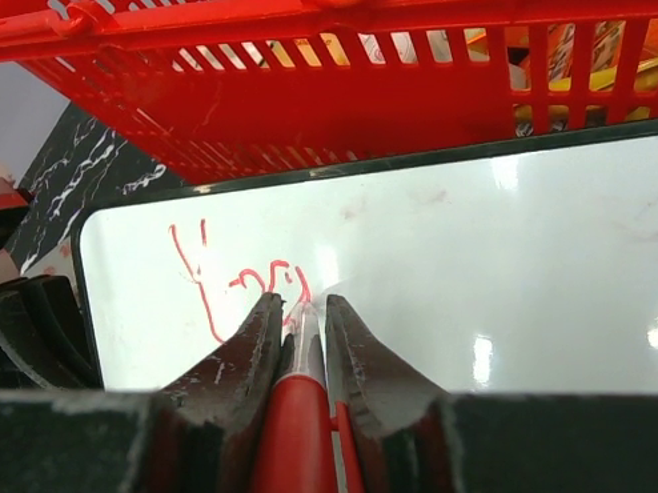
Quick one: depth of the point at 390,1? Measure in cm. Digits only. Answer: 18.5
From this vantage point, how far off is the point at 197,80? Measure in cm. Digits only. Answer: 30.1
What margin of depth does the point at 494,137 have over the point at 574,77? Measure in cm. Digits only. Answer: 5.9
How far is it from the point at 574,77 over to the point at 45,313? Measure in cm. Digits only. Answer: 28.6
Looking at this photo, what's the depth of the point at 13,200? Measure in cm. Digits only. Answer: 27.1
